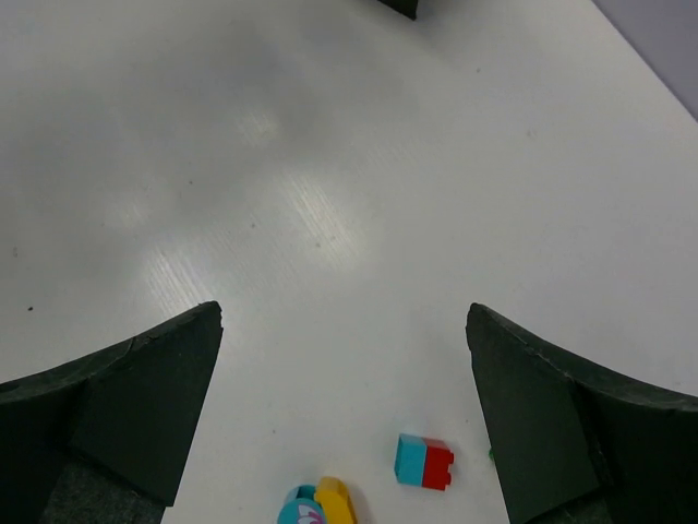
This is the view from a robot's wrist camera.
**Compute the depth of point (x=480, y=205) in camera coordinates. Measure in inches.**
15.9

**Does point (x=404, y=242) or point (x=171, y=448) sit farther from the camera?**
point (x=404, y=242)

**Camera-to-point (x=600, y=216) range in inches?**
15.8

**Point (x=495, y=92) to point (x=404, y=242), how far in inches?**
7.0

